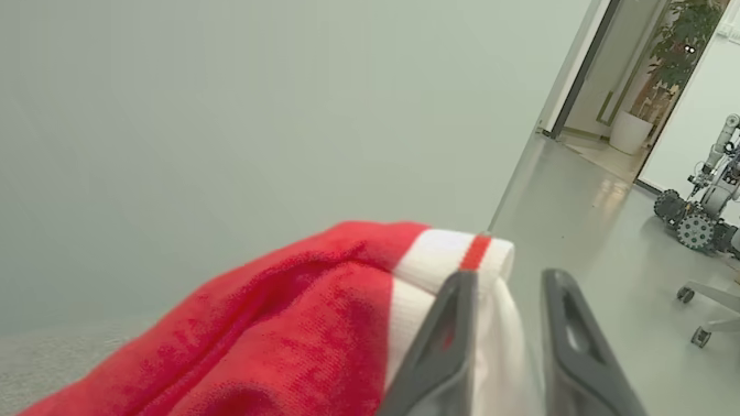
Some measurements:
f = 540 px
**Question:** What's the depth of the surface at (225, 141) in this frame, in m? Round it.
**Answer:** about 0.65 m

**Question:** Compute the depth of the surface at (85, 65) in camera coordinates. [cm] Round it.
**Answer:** about 54 cm

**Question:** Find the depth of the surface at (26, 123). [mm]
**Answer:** about 535 mm

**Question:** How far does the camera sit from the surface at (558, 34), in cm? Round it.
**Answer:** about 86 cm

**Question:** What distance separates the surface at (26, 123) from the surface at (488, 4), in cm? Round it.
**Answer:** about 56 cm

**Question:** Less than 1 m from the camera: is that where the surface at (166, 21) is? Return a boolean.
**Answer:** true

